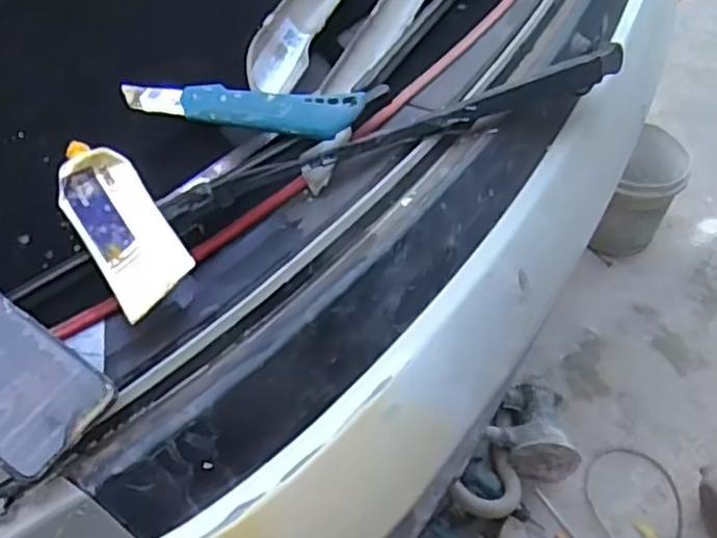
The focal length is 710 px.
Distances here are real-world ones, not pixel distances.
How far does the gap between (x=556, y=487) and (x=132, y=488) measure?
1.21 m

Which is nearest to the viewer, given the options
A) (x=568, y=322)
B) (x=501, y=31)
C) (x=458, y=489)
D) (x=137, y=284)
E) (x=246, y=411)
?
(x=137, y=284)

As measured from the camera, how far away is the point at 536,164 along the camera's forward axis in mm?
732

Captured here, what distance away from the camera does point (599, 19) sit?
83.1cm

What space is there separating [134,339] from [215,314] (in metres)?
0.06

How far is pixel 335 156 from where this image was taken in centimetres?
55.9

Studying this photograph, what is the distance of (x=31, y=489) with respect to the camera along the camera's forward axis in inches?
17.28

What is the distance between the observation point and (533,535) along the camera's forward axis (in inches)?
54.57

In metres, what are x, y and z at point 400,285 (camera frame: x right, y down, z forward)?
(0.035, 0.014, 0.596)

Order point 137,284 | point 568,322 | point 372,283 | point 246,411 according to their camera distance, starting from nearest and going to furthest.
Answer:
point 137,284, point 246,411, point 372,283, point 568,322

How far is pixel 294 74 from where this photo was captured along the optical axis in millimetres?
609

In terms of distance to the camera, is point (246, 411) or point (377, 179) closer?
point (246, 411)

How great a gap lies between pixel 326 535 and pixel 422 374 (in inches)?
5.96

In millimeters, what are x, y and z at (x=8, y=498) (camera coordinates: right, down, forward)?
(-212, 139, 431)

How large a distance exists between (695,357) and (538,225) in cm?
119.5

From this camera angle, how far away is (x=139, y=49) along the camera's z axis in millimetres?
580

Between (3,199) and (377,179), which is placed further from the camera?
(377,179)

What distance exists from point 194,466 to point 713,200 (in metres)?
2.00

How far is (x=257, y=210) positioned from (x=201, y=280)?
0.246 ft

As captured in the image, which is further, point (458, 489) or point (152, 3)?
point (458, 489)

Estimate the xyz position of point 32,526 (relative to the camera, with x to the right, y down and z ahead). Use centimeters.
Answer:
(-19.7, 15.5, 42.9)

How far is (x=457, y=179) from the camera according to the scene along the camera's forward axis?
2.073 ft

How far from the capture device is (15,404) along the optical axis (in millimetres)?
427
